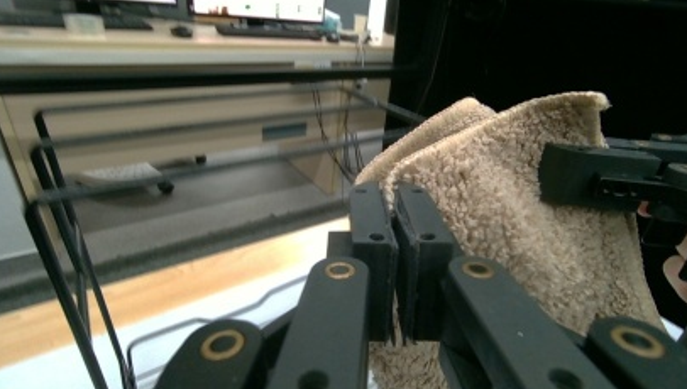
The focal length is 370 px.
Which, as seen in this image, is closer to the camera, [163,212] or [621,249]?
[621,249]

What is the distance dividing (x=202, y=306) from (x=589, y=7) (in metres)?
1.324

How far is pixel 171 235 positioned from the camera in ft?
4.839

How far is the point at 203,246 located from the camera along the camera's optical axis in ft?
4.738

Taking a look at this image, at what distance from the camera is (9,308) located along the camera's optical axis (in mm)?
1104

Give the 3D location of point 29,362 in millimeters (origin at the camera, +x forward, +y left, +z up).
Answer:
(352, 299, -160)

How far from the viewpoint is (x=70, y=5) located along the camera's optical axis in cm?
138.0

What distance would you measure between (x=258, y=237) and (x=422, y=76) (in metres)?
0.923

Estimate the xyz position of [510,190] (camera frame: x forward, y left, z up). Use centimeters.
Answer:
(15.1, -6.9, 0.2)

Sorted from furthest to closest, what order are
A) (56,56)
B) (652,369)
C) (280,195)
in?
1. (280,195)
2. (56,56)
3. (652,369)

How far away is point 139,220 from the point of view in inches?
60.58

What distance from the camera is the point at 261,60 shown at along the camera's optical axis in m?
1.361

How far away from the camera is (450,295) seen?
0.069 metres

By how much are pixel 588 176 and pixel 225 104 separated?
140.0 cm

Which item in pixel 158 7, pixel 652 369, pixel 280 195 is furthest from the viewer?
pixel 280 195

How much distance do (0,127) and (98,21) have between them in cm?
42.1

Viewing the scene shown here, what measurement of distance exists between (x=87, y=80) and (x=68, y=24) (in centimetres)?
45.3

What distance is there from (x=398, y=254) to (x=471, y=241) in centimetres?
6.9

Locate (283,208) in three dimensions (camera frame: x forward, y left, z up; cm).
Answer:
(173.6, 28.2, -6.7)

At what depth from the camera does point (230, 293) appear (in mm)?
447

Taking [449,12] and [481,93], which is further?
[481,93]

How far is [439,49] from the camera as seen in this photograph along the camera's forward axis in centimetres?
136.8

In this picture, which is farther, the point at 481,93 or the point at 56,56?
the point at 481,93
